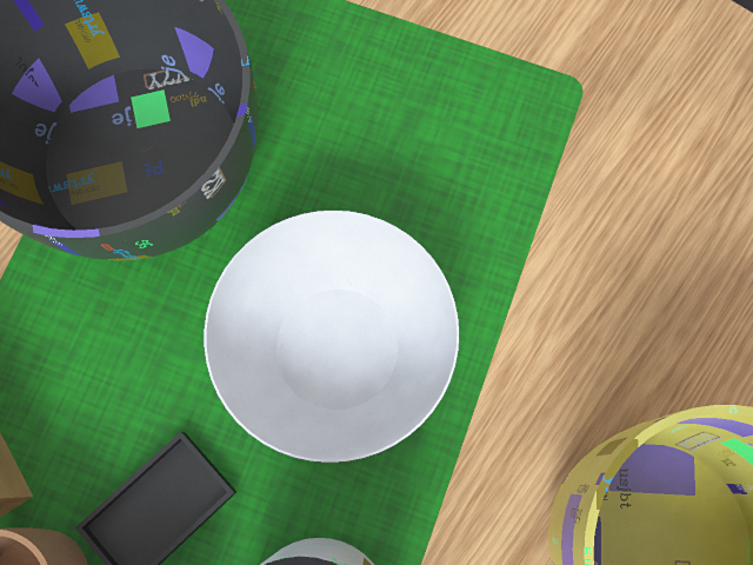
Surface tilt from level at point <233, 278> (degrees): 74
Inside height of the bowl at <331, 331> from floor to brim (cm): 5
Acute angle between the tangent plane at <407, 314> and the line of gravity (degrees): 37
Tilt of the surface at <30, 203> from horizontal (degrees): 72
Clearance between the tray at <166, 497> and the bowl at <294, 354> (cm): 4
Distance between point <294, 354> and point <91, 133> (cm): 18
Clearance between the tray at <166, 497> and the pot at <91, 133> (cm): 9
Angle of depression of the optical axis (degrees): 76
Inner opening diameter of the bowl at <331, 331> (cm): 12
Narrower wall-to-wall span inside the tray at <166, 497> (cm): 4
